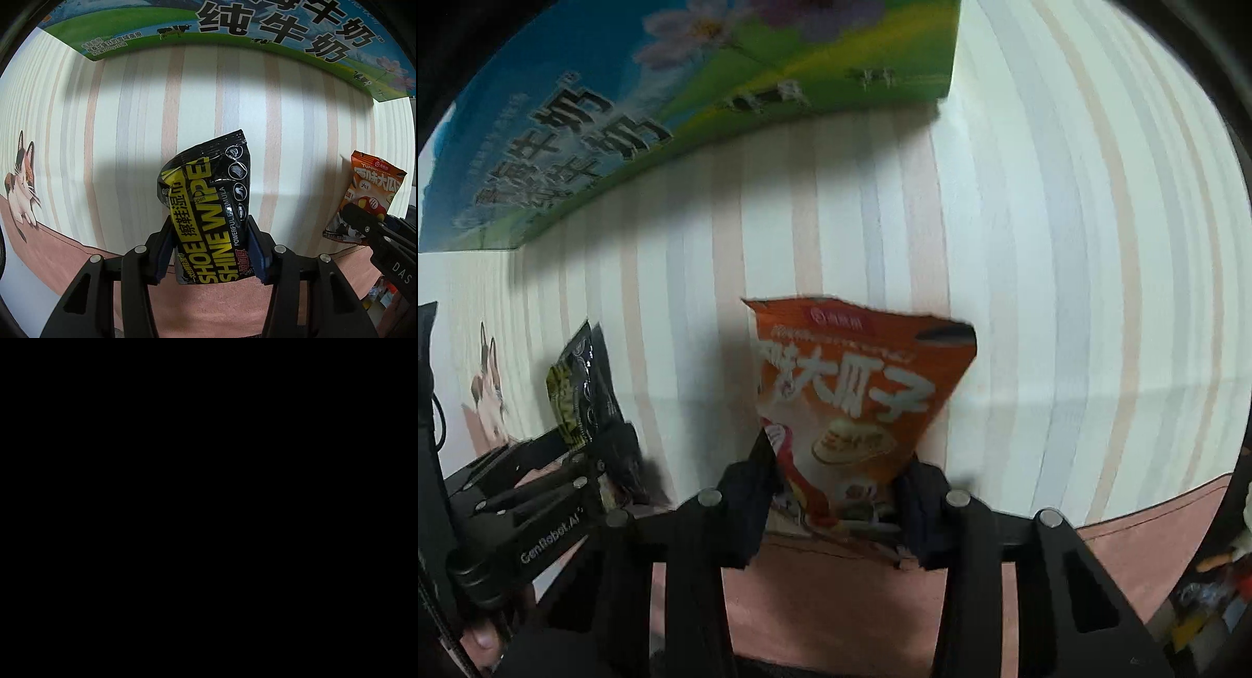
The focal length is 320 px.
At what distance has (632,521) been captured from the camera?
62 mm

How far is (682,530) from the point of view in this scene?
6.0cm

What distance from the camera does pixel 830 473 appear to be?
0.086 metres

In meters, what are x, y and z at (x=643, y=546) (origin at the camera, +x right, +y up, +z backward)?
(-0.047, -0.047, -0.058)

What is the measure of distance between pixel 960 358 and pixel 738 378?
0.268 ft

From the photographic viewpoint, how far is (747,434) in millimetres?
122

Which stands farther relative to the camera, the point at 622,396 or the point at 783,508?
the point at 622,396

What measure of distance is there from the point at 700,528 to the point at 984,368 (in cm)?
9.5

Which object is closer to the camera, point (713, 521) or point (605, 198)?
point (713, 521)

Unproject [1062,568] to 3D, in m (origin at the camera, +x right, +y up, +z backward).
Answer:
(0.050, -0.047, -0.045)

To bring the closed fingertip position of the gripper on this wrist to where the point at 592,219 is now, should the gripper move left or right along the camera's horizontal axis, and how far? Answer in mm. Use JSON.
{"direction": "left", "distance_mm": 128}

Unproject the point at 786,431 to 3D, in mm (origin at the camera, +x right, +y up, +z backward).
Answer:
(-14, -21, -86)

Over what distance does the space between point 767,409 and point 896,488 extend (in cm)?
4.4

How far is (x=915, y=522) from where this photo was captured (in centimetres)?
7.1

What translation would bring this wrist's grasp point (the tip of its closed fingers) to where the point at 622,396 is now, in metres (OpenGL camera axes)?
(-0.106, 0.015, -0.004)

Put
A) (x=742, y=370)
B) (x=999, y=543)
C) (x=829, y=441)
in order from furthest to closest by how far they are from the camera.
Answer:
(x=742, y=370) > (x=829, y=441) > (x=999, y=543)

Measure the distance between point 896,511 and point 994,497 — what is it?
47 mm

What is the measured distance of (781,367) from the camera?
0.271 feet

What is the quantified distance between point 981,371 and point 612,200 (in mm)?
180

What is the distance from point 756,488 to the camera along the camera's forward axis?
82mm

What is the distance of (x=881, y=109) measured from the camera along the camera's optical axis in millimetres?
91

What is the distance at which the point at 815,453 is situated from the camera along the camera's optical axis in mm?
85

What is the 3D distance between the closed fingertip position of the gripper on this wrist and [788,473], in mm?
43

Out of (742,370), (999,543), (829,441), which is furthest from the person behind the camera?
(742,370)

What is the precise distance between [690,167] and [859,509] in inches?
5.61

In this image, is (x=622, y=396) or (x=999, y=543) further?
(x=622, y=396)
